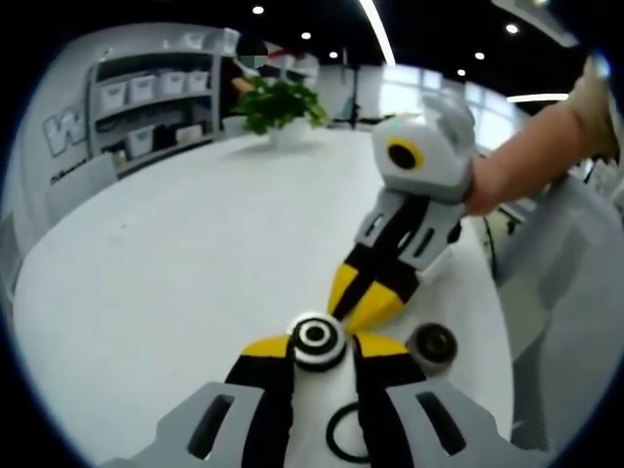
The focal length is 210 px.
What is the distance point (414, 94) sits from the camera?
3514 mm

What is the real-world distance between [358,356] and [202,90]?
8.127 ft

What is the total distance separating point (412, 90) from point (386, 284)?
522.8 cm

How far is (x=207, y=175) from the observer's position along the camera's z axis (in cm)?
47.4

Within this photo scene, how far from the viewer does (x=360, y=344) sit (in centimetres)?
9.3

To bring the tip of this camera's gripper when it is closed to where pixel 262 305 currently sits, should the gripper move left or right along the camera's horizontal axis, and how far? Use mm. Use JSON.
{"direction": "left", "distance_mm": 53}

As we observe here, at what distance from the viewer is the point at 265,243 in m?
0.244

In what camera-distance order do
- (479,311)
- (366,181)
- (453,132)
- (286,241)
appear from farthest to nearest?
(366,181), (286,241), (479,311), (453,132)

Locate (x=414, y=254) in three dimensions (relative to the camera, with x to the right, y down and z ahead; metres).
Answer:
(0.067, 0.011, 0.136)

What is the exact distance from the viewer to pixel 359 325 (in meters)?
0.136

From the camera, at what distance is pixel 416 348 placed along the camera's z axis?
12.1cm

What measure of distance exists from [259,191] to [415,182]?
0.304 metres

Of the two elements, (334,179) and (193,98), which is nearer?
(334,179)

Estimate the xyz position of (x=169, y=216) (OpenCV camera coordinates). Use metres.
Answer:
(-0.264, -0.039, 0.292)

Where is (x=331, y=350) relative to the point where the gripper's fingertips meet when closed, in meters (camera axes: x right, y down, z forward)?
(0.004, 0.014, 0.005)

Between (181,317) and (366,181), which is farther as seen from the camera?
(366,181)

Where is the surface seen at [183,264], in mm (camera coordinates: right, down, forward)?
(-158, 29, 202)

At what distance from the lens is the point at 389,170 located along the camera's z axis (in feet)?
0.490

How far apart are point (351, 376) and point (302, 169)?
47.6cm

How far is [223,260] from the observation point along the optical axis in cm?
21.3

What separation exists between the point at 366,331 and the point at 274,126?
723mm

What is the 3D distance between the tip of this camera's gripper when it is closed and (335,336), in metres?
0.018

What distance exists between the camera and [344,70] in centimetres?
150.5

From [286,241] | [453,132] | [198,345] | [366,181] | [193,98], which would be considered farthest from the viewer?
[193,98]

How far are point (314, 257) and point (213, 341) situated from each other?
0.443ft

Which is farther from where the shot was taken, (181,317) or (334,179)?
(334,179)

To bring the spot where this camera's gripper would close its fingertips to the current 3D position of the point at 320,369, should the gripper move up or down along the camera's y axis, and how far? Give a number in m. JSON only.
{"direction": "down", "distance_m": 0.029}
